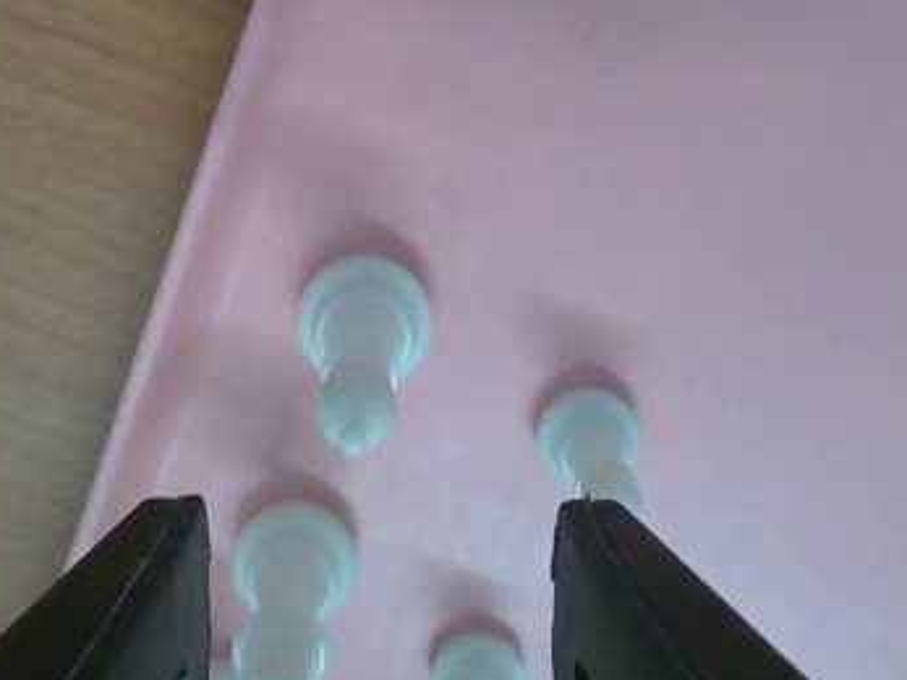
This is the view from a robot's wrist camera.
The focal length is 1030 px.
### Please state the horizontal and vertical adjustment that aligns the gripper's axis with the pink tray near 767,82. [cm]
right: 5.3 centimeters, up: 2.6 centimeters

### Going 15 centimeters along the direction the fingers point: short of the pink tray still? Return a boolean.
false

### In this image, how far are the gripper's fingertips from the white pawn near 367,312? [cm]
5.5 centimeters

